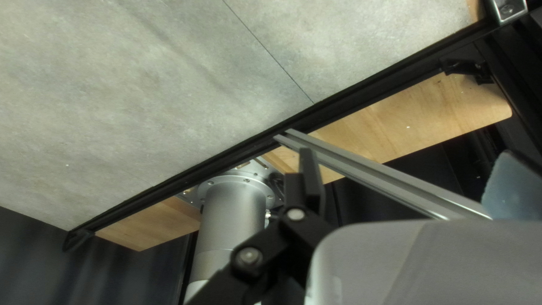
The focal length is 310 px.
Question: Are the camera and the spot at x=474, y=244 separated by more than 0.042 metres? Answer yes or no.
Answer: Yes

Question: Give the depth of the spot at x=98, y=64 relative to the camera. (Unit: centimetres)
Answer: The spot at x=98, y=64 sits about 31.4 centimetres away.

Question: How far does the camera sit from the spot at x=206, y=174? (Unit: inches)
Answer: Around 17.0 inches.

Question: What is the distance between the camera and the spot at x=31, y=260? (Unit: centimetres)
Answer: It's about 59.7 centimetres away.

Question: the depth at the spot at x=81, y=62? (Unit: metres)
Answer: It's 0.313 metres away.

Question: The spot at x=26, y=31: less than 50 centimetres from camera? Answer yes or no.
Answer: Yes

